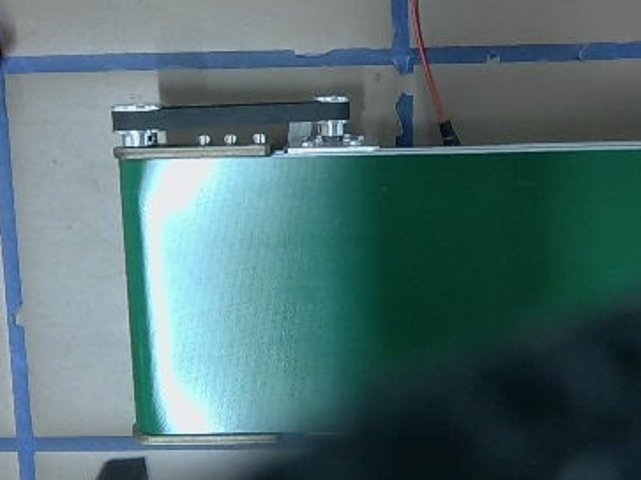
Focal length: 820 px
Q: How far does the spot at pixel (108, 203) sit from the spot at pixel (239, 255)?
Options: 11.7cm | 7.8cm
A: 11.7cm
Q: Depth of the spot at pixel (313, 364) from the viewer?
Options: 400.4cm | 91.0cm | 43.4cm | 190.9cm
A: 43.4cm
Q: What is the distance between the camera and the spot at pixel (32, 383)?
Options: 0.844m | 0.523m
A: 0.523m
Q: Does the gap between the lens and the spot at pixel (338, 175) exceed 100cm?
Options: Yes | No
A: No
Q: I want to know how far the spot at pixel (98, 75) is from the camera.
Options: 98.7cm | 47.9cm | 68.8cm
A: 47.9cm
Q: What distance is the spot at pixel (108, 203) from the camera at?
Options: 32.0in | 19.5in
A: 19.5in
